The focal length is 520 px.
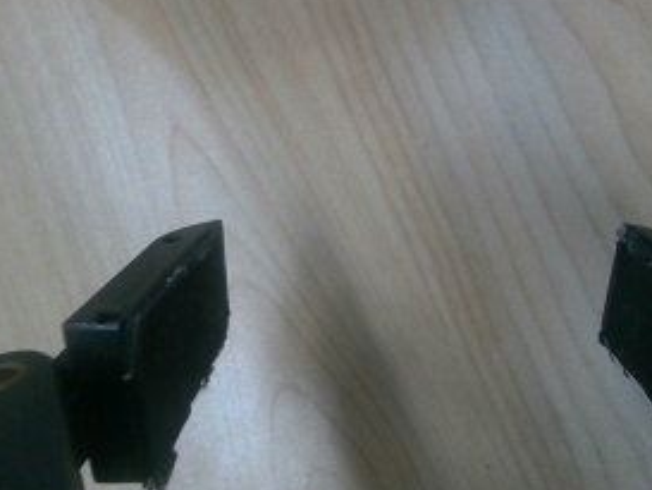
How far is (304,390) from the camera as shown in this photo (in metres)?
0.134

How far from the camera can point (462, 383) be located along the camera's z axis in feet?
0.428

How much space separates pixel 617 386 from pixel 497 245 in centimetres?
4.6

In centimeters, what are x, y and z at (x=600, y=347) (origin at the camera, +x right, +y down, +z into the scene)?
(7.0, 2.6, 12.8)

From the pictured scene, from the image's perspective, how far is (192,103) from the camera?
0.482 feet

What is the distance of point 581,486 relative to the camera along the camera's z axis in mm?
125

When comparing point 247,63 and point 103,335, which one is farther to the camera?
point 247,63

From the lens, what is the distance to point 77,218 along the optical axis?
14.6 centimetres

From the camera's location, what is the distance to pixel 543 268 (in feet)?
0.434

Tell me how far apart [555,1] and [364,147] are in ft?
0.228

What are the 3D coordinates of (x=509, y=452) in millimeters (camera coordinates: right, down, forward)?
(46, 52, 127)

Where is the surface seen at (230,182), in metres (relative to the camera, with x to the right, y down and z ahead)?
(-0.026, -0.017, 0.143)

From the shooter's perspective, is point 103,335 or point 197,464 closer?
point 103,335

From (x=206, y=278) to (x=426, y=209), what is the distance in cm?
6.8

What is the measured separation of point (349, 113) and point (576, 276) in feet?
0.244

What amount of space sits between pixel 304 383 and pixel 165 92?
0.089 metres

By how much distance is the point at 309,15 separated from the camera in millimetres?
147

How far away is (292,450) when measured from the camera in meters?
0.133

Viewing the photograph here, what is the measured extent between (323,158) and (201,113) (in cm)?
3.7

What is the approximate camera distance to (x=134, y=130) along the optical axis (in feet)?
0.484
